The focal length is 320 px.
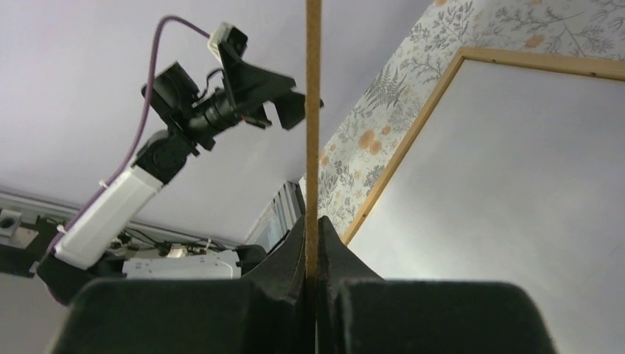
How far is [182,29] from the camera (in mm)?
618

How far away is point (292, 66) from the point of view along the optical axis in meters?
0.708

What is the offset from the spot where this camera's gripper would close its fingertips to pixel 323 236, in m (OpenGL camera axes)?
(0.004, -0.001, 0.039)

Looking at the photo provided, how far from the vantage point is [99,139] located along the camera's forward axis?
71.6cm

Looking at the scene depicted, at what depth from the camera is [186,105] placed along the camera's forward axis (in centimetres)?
46.7

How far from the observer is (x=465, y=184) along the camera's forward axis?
43.8cm

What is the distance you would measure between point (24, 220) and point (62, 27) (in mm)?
480

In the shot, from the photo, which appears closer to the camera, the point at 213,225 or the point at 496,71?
the point at 496,71

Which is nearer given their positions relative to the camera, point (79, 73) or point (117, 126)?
point (79, 73)

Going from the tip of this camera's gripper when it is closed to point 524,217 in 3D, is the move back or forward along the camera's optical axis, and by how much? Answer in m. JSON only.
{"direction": "forward", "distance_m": 0.212}

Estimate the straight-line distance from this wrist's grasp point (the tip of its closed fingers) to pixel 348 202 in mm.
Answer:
498

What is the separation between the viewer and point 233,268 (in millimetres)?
584

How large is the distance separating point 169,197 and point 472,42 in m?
0.781

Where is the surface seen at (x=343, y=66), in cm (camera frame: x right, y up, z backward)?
(6.3, 26.0, -72.6)

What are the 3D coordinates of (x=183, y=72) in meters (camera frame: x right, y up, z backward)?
(-0.192, 0.157, -0.460)

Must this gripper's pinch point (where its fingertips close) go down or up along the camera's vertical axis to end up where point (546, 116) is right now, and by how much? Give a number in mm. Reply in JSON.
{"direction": "up", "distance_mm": 95}

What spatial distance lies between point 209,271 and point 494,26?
2.014 ft

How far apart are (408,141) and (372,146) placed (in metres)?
0.104

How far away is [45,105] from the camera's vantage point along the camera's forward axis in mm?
649

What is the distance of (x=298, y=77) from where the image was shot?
0.724m

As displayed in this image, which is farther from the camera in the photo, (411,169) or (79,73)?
(79,73)

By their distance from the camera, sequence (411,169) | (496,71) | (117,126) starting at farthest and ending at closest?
(117,126)
(411,169)
(496,71)

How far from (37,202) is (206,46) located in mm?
577

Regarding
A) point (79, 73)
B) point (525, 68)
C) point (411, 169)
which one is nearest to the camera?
point (525, 68)

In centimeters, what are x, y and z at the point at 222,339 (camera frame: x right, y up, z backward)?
(-0.9, -1.5, -3.0)

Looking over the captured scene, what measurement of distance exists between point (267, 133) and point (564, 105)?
599 mm

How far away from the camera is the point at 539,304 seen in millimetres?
323
